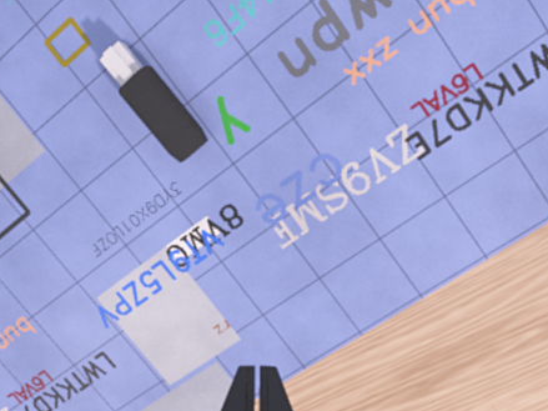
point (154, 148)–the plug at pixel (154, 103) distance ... 1.0 inches
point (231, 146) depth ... 8.7 inches
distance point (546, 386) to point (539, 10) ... 6.8 inches
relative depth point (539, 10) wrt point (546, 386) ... -1.3 inches
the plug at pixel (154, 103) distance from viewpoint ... 8.1 inches
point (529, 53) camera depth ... 8.0 inches
